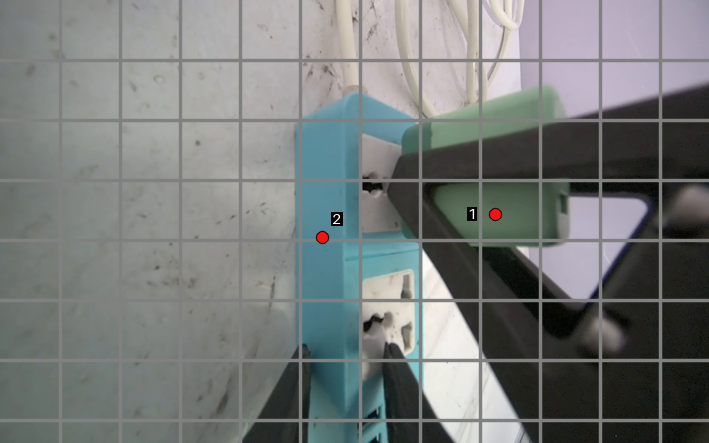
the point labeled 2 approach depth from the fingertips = 2 cm
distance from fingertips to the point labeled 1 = 7 cm
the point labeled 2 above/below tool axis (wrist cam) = 4 cm up
